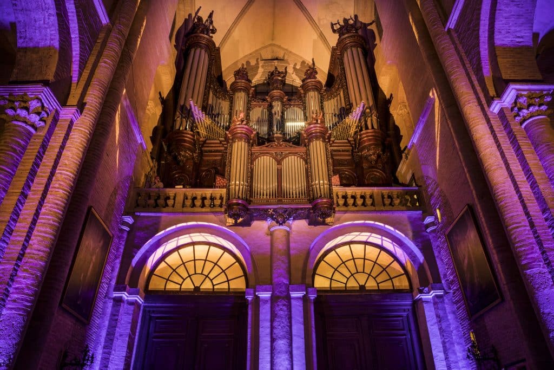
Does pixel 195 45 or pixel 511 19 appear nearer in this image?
pixel 511 19

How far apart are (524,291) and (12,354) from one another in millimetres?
6503

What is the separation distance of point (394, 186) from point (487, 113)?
3379 millimetres

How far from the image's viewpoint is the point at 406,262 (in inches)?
348

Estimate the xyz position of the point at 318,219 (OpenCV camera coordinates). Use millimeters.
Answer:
(931, 757, 8414)

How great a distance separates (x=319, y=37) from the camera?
15430 millimetres

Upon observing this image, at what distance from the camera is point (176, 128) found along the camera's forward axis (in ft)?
33.4

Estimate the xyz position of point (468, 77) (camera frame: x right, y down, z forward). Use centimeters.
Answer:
(355, -199, 703)

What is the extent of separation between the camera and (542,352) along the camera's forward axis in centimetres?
479

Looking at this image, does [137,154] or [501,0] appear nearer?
[501,0]

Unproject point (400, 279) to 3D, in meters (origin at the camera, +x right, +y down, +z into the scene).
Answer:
(2.91, 2.23, 8.92)

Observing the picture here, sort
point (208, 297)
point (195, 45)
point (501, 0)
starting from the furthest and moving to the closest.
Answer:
point (195, 45) → point (208, 297) → point (501, 0)

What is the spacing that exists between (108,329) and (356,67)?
1017 centimetres

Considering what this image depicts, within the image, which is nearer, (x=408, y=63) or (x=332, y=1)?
(x=408, y=63)

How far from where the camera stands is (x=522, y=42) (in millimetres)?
6754

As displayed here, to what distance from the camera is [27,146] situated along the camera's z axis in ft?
18.5

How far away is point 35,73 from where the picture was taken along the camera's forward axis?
613 cm

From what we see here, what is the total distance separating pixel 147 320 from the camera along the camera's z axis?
8.35 metres

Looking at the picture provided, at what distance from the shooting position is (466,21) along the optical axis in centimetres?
732

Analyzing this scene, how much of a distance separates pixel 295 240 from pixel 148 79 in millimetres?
5679

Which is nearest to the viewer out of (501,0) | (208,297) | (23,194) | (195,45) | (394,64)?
(23,194)

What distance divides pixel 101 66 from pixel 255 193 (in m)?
4.01

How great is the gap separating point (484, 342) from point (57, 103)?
7.86 meters
